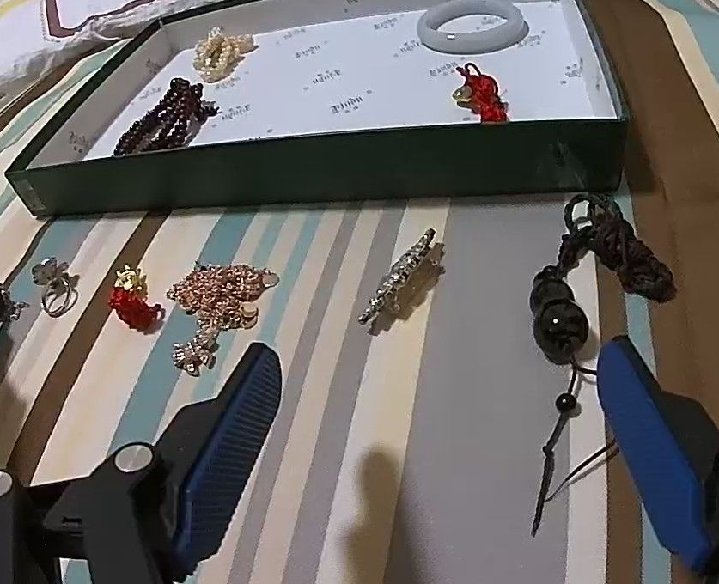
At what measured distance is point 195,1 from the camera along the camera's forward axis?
603 mm

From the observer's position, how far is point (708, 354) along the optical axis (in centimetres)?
13.6

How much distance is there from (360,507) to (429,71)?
0.23m

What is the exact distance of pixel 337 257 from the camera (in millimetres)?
204

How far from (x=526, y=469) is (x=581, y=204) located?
109mm

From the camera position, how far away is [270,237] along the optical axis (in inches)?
8.63

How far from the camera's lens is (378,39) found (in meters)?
0.32

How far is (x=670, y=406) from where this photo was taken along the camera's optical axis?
0.08 m

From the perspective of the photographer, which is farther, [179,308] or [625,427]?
[179,308]

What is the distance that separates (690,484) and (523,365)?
90mm

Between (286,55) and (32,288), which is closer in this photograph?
(32,288)

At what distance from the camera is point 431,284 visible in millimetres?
183

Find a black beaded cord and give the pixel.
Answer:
[565, 307]

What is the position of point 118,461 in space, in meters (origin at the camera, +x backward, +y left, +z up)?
(-0.079, 0.041, -0.029)

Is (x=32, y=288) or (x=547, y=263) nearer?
(x=547, y=263)

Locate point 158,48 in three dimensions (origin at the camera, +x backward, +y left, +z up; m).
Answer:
(-0.384, 0.175, 0.194)

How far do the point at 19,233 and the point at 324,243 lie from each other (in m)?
0.21

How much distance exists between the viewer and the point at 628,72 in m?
0.24
